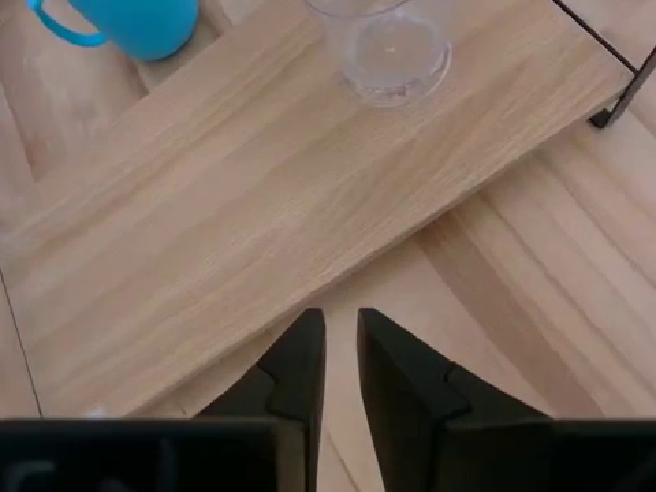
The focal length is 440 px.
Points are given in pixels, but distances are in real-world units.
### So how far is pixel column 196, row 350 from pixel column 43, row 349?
About 0.122 m

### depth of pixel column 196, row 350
About 0.266 m

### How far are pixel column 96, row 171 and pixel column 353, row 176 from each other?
About 0.196 m

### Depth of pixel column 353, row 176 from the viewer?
About 0.265 m

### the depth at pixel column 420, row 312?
About 0.278 m

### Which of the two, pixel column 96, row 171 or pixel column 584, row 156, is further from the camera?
Pixel column 96, row 171

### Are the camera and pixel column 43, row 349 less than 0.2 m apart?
No

